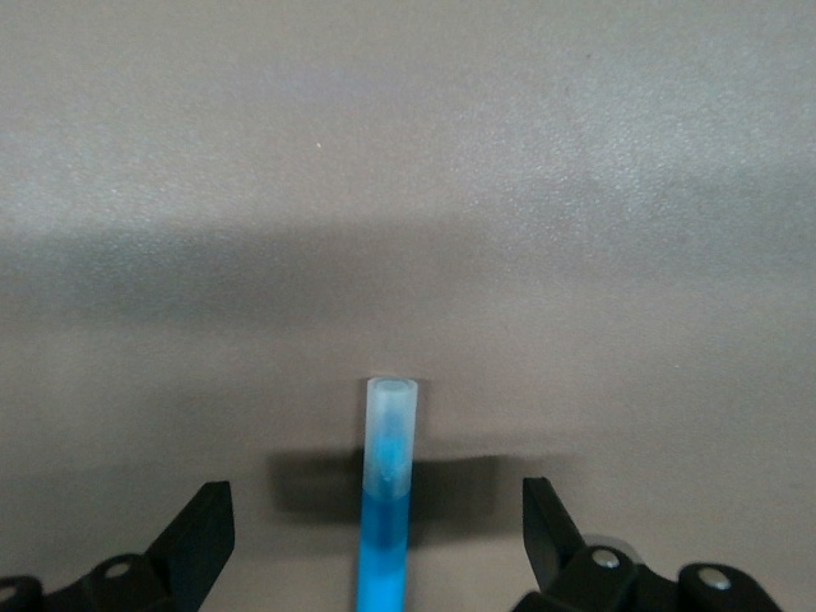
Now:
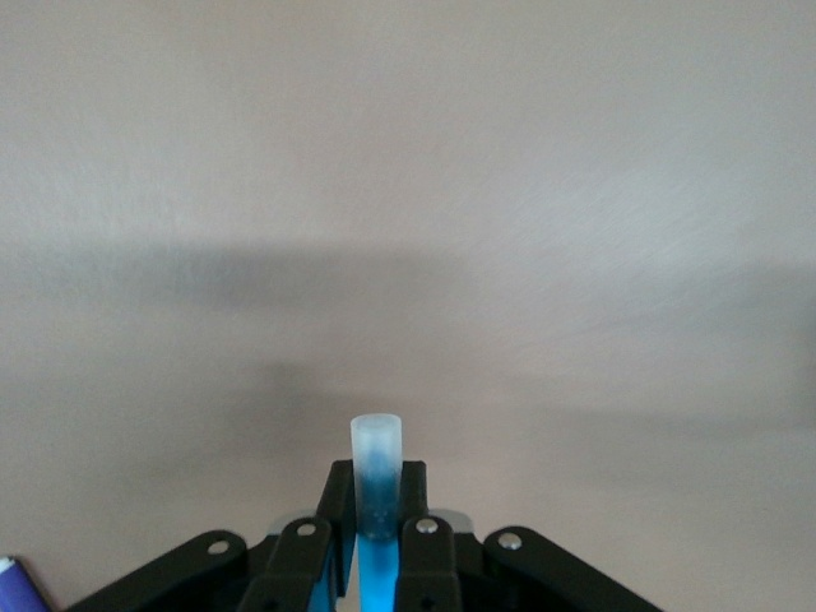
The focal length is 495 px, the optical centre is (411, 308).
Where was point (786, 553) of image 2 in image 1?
out of view
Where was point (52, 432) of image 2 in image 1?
[32, 396]
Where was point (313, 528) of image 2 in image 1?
on the gripper
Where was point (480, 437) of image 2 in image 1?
[767, 298]
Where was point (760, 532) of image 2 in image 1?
out of view
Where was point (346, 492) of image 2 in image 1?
on the gripper
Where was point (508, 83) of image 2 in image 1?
out of view
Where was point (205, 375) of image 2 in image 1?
[282, 256]
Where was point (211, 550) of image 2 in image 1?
on the gripper
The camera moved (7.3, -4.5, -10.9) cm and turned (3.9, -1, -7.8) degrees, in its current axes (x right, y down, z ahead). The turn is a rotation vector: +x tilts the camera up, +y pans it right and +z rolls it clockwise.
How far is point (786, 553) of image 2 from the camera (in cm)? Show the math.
In image 1: out of view, so can't triangulate
Depth by eye ≈ 25.3 cm
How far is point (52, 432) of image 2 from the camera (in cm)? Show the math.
In image 1: (32, 396)
Lens distortion: small
With the camera's turn undone = (32, 396) rotated by (-3.9, 1, 7.8) degrees = (31, 378)
Parallax in y = 378 - 432 = -54 px
Pixels from centre = 378 - 308 = 70 px
Depth = (focal length · move down - pixels from centre · move ahead) / parallax = (495 · (-4.5) - 70 · (-10.9)) / (-54) = (-2227.5 - (-763)) / (-54) = -1464.5 / (-54) = 27.1 cm
